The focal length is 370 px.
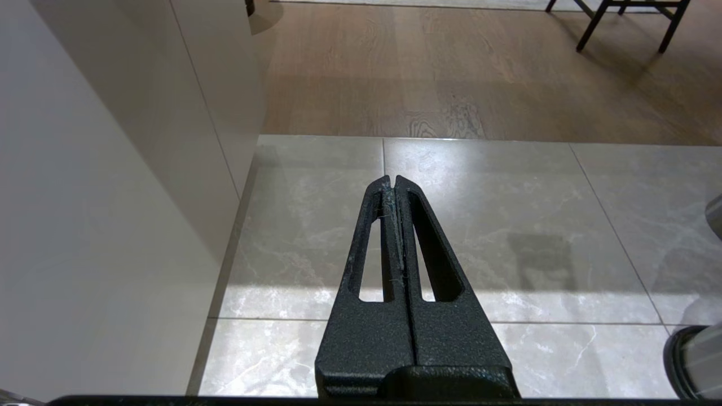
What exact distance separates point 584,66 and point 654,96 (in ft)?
0.939

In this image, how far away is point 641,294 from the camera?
2.797ft

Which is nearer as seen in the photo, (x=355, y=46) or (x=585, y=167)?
(x=585, y=167)

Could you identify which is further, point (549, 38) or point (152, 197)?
point (549, 38)

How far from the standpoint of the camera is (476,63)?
1.525 meters

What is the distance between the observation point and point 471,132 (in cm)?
122.7

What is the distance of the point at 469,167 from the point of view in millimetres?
1106

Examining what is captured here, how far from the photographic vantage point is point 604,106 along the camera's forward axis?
1.351 metres

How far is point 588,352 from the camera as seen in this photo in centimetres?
76.2

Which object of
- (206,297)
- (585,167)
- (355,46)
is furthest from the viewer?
(355,46)

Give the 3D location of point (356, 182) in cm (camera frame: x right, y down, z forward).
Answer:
(-0.6, -6.8, 105.1)

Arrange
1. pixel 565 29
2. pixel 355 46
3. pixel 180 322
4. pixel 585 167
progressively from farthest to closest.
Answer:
pixel 565 29
pixel 355 46
pixel 585 167
pixel 180 322

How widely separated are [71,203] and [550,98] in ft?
4.865

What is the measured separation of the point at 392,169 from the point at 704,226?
85.8 cm

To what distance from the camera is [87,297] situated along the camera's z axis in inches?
14.82

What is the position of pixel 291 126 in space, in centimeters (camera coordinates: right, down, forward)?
(-21.9, -26.3, 120.9)

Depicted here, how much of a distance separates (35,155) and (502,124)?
124.3 cm

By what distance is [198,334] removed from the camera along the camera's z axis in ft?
2.132

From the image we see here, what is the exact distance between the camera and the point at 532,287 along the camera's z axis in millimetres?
857

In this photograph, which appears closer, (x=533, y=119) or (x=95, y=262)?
(x=95, y=262)

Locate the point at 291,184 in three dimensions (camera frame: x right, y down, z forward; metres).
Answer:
(-0.187, -0.062, 1.035)

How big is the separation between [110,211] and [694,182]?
1458 mm

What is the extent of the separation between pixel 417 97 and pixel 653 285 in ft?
2.952
